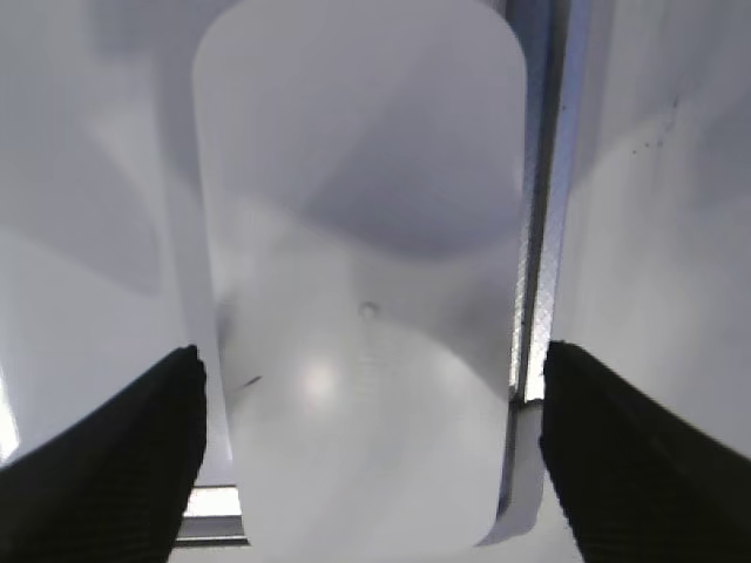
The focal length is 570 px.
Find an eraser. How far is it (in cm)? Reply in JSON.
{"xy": [359, 271], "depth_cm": 11.9}
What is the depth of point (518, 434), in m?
0.162
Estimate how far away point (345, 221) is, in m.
0.116
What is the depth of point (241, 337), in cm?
12.1
